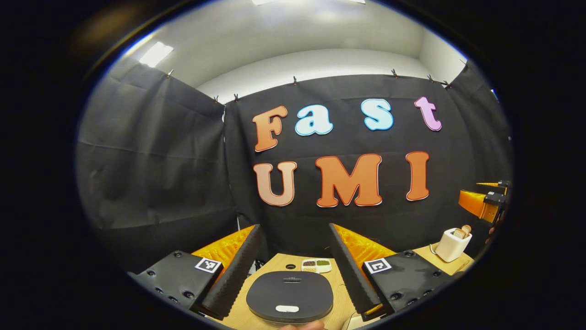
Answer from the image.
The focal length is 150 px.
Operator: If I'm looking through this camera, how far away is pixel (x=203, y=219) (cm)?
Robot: Estimated at 74.7 cm.
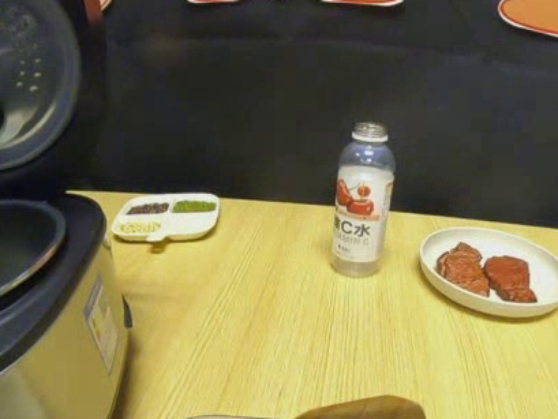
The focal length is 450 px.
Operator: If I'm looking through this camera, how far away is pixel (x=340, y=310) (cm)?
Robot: Estimated at 42.8 cm.
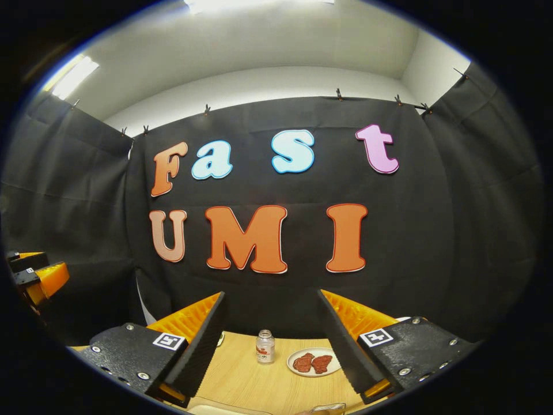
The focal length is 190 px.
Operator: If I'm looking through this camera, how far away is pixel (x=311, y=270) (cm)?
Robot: Estimated at 69.1 cm.
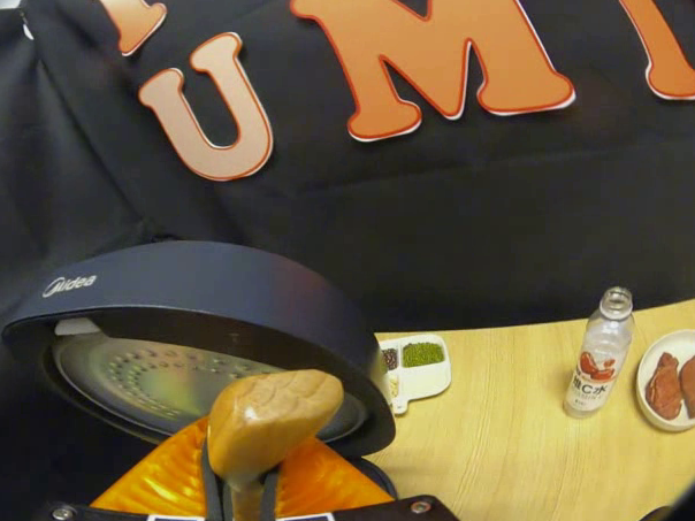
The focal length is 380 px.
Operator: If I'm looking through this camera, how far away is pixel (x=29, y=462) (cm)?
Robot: Estimated at 59.3 cm.
